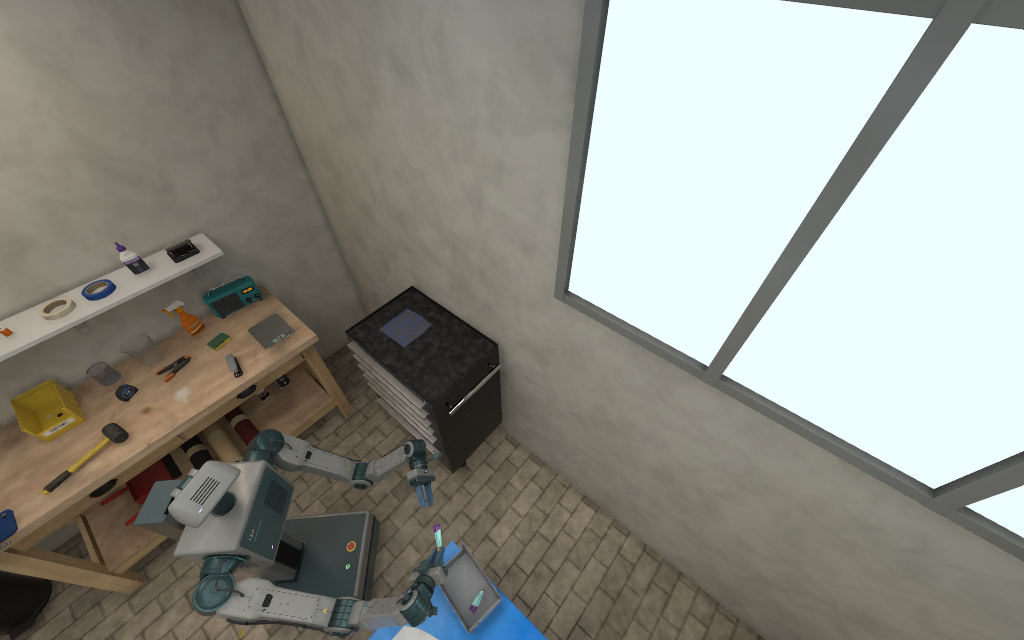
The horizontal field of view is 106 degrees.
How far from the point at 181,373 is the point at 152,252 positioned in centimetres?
61.7

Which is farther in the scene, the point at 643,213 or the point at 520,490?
the point at 520,490

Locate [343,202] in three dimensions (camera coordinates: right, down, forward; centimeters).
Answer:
(-97.1, -67.7, 224.8)

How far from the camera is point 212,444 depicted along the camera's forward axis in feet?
7.631

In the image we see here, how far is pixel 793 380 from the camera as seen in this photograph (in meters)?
1.006

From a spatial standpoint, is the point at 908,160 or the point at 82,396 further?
the point at 82,396

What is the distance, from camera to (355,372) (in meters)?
3.049

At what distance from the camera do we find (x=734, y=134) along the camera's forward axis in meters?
0.774

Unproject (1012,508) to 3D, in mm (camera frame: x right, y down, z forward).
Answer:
(1076, 405, 839)

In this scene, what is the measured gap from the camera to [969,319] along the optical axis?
27.63 inches

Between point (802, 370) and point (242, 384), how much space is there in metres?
2.309

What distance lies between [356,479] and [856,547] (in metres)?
1.787

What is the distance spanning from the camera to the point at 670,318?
1.153 m

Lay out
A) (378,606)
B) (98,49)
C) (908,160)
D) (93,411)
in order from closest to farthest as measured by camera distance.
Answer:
(908,160)
(378,606)
(98,49)
(93,411)

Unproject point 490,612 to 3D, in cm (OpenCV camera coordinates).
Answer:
(-7.7, 104.8, 139.9)

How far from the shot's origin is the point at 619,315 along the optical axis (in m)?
1.287

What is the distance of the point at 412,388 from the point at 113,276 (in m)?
1.487

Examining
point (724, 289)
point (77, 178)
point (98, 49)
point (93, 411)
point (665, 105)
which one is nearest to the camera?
point (665, 105)

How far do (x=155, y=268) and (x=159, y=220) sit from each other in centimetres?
23.8

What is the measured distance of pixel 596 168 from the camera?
102.3 cm

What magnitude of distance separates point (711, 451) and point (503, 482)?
145.0 centimetres

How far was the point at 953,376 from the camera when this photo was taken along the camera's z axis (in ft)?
2.523
